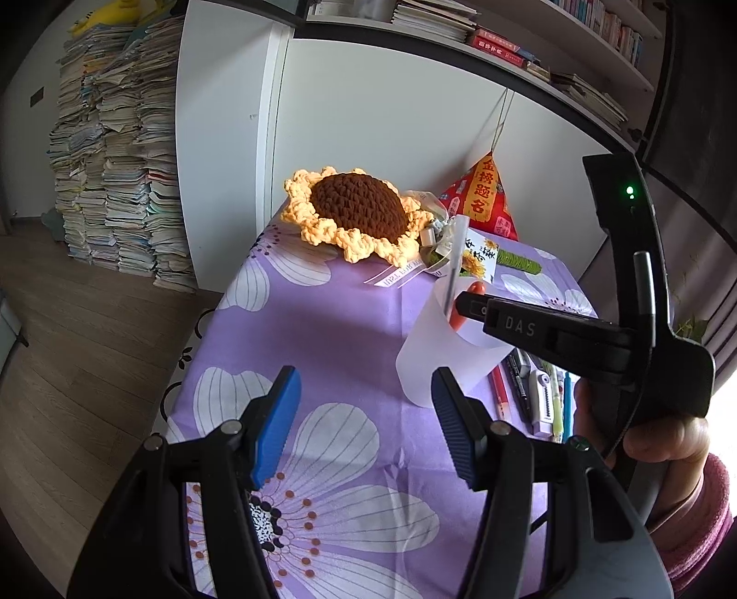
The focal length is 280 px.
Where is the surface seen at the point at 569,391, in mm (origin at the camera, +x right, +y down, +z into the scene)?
(231, 105, 257)

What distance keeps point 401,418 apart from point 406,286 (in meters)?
0.167

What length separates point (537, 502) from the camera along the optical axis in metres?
0.171

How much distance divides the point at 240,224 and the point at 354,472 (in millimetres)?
671

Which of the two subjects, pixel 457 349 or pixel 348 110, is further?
pixel 348 110

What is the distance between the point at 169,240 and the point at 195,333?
334 millimetres

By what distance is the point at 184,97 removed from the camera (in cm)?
41.2

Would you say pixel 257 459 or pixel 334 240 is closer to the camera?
pixel 257 459

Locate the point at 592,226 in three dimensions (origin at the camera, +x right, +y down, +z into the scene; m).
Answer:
(0.722, -0.242, 0.685)

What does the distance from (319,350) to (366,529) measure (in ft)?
0.521

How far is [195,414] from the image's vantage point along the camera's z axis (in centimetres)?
17.7

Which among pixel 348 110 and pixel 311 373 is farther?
pixel 348 110

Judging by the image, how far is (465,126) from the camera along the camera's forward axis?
538 millimetres

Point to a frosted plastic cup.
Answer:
(437,364)

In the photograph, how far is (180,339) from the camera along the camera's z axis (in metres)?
0.763

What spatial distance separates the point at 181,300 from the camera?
86.5 cm

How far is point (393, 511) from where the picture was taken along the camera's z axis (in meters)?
0.162

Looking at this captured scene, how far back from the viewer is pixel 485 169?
538 mm
